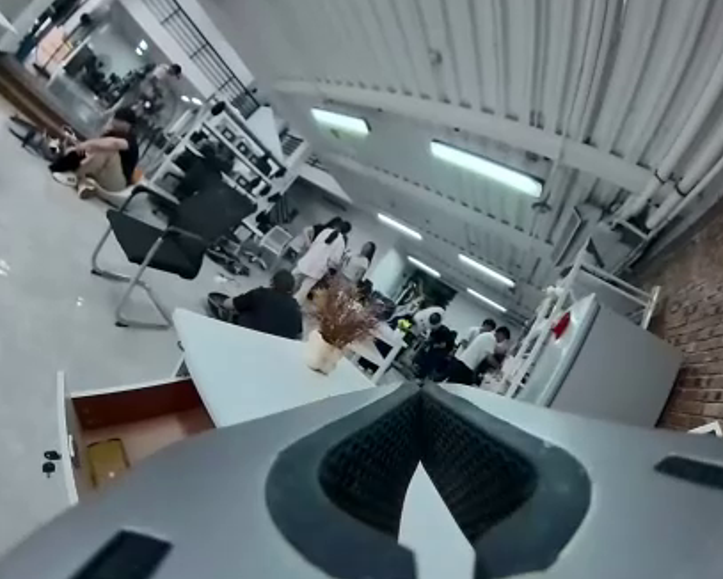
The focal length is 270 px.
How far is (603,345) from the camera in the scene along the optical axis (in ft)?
2.941

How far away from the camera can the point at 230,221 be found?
5.427ft

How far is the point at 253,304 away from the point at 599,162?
2861mm

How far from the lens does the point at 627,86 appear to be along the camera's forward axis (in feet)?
2.942

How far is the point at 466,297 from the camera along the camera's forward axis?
5.396 meters

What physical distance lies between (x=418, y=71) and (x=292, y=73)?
100.62 inches

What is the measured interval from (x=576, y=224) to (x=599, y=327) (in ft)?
5.708

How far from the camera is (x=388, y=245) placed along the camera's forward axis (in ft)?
18.769

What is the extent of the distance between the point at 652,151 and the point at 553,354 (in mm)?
1783

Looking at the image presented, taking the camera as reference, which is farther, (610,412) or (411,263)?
(411,263)

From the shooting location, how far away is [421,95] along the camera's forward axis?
7.820 ft

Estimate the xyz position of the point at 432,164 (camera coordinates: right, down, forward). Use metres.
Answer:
(0.985, -1.807, 3.519)

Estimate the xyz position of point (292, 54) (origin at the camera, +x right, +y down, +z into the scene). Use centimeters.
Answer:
(-114.8, -325.0, 301.8)

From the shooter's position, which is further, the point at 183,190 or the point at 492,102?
the point at 183,190

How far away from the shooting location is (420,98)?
2399 mm

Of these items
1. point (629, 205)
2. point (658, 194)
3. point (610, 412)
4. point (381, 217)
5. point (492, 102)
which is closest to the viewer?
point (610, 412)

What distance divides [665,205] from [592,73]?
1.048m

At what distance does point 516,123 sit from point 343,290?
2281mm

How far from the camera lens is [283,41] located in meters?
2.830

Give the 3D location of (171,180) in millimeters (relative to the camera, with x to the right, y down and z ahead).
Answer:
(-3036, -1578, 3727)

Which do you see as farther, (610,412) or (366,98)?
(366,98)

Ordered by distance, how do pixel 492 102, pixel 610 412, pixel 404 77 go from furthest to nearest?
pixel 404 77 > pixel 492 102 > pixel 610 412

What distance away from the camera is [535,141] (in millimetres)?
1757
